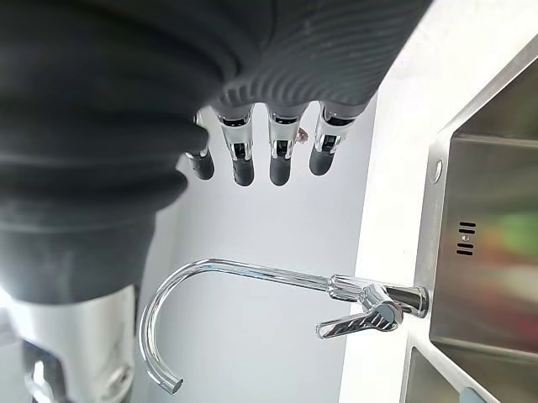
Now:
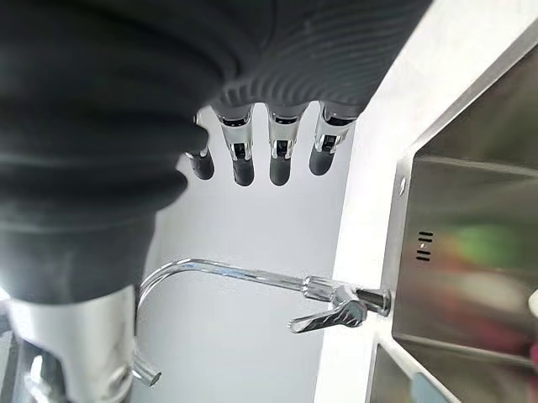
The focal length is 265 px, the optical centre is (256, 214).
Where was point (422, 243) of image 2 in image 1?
[463, 235]
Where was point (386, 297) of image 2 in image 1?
[422, 296]
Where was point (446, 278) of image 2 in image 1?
[491, 273]
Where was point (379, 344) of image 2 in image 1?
[414, 348]
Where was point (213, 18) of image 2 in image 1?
on the gripper
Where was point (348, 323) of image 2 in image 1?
[381, 326]
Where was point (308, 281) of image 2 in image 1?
[334, 280]
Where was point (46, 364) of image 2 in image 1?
on the gripper
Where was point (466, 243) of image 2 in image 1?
[514, 233]
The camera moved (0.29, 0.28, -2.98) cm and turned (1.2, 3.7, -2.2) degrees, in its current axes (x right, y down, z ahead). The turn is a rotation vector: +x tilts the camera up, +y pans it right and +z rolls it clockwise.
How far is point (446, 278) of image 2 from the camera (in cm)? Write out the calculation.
Same point in image 1: (491, 273)
Lens distortion: small
Without the rotation = (491, 273) rotated by (-1.2, -3.7, 2.2) degrees = (461, 284)
Parallax in x = 461 - 446 = 15 px
Pixels from centre = 461 - 256 = 205 px
Depth = (focal length * move right - pixels from centre * move ahead) / parallax = (265 * 0.29 - 205 * (-2.98)) / 15 = (76.85 - (-610.9)) / 15 = 687.75 / 15 = 45.9 cm
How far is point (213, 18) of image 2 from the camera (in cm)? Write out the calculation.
Same point in image 1: it moves with the camera, so can't triangulate
Estimated depth ~ 5.2 cm
